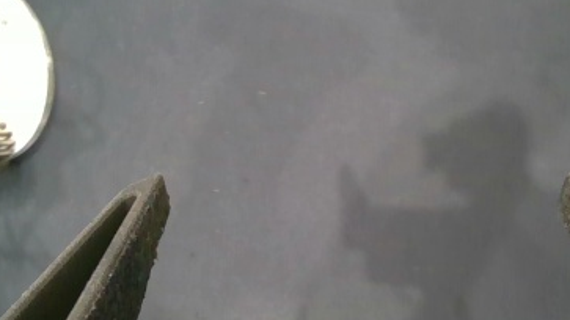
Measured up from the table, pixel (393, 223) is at 0 mm.
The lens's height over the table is 316 mm.
